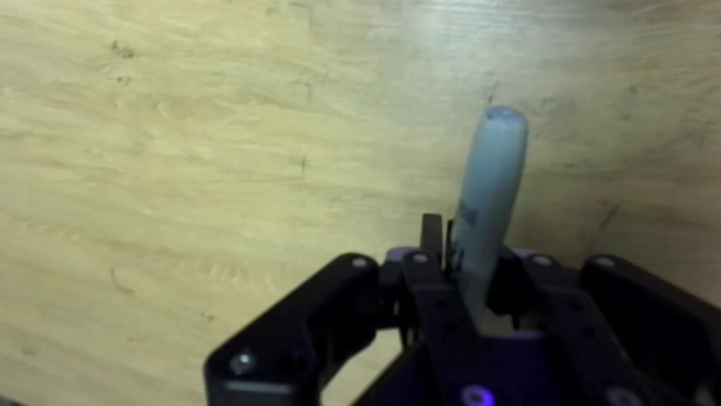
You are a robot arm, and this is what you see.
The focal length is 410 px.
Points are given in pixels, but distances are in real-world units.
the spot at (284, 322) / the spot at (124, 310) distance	47.0 centimetres
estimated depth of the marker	11.1 centimetres
